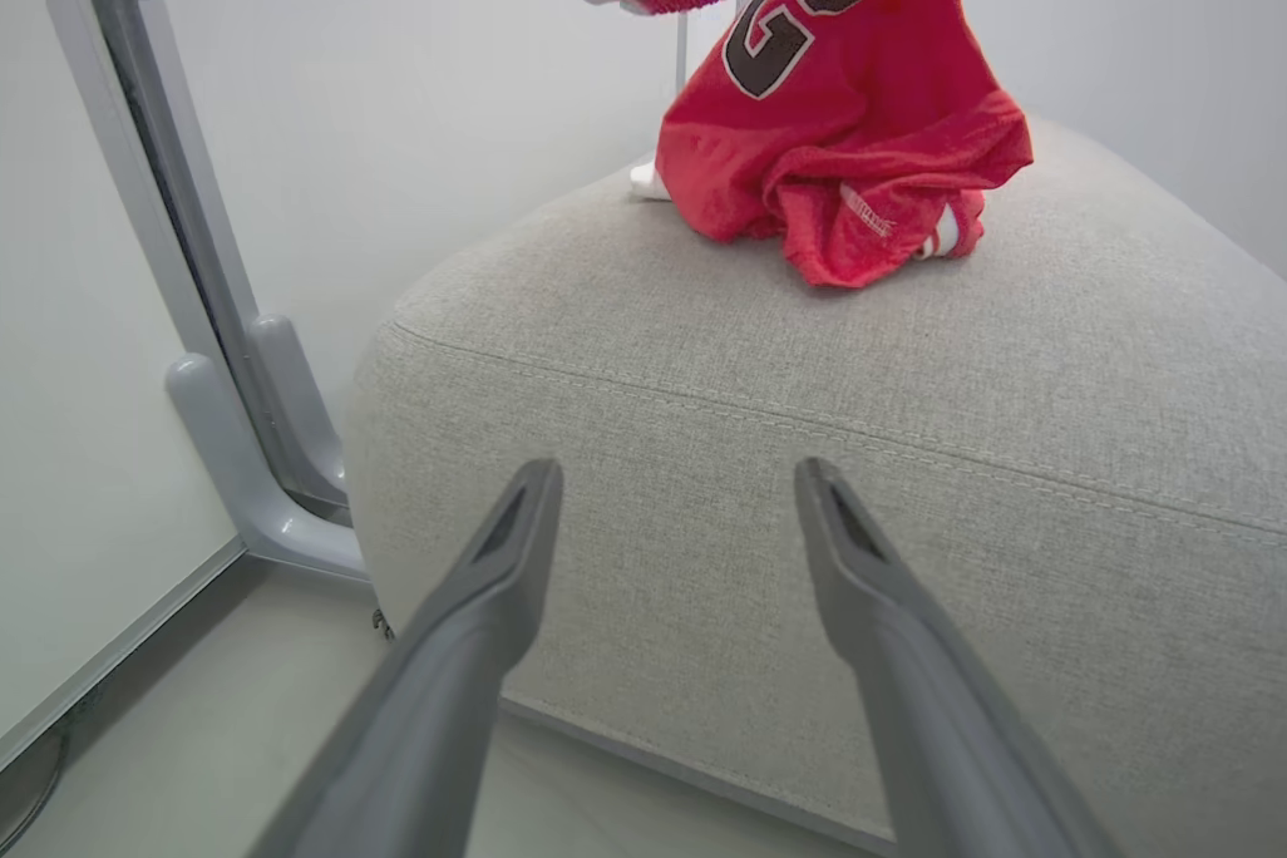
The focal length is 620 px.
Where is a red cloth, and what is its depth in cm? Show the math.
Pixel: (842, 127)
Endpoints: (659, 143), (1029, 143)
Size in pixels = 1029 - 659 = 370 px
Physical size ≈ 18.8 cm
Depth = focal length * physical size / size in pixels = 620 * 18.8 / 370 = 31.5 cm
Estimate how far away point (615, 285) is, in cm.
29.8
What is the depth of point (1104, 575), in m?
0.21
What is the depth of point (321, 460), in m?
0.58
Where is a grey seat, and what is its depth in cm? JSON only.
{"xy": [1193, 522], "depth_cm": 20.6}
